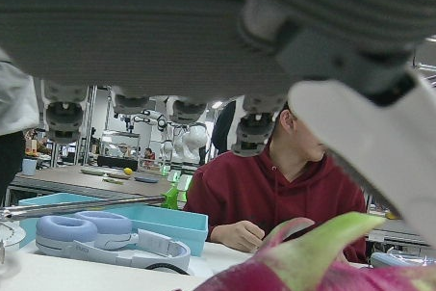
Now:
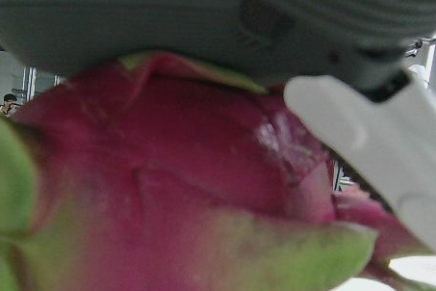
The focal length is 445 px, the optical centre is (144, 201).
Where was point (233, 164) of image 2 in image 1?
out of view
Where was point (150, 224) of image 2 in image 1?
out of view
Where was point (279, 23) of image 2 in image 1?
on the gripper
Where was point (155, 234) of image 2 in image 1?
out of view
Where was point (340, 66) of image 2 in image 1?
on the gripper
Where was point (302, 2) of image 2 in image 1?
on the gripper
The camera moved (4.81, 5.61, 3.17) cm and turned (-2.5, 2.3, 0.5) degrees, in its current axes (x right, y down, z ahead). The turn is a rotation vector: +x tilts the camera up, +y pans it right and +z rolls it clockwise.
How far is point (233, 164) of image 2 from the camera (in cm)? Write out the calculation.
In image 1: out of view, so can't triangulate
Depth by eye ≈ 9.8 cm
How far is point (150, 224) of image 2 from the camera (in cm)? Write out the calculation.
In image 1: out of view, so can't triangulate
Depth by eye ≈ 9.7 cm
